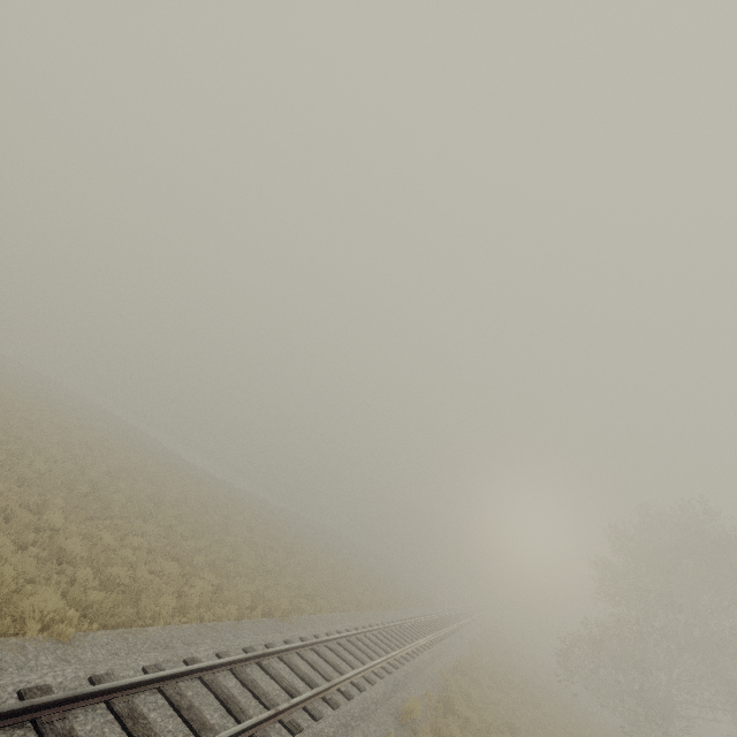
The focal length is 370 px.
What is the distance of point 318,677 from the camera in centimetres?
1032

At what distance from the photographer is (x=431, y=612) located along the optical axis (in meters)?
34.9

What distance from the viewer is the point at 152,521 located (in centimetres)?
1630

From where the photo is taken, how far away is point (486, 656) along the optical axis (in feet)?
94.8

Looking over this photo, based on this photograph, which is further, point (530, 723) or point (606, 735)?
point (606, 735)

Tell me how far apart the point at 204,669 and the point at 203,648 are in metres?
1.17

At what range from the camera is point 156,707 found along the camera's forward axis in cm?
620

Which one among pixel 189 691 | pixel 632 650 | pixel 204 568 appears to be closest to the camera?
pixel 189 691

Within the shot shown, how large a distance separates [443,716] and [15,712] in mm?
14936

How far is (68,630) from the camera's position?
6.77 metres

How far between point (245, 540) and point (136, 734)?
61.6 ft

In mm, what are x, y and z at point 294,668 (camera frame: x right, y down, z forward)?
(-1998, 8071, 9914)

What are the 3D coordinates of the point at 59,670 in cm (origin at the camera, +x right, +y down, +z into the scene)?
(-495, 484, 590)

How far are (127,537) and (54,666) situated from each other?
25.8 ft

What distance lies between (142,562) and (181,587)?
147 cm

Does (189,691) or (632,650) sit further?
(632,650)

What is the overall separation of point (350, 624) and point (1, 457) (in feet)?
51.0

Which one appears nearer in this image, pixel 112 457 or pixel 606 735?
pixel 112 457

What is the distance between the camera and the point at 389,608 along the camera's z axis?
27.2 meters

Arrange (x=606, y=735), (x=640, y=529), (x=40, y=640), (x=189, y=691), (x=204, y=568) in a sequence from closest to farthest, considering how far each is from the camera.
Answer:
(x=40, y=640) → (x=189, y=691) → (x=204, y=568) → (x=606, y=735) → (x=640, y=529)
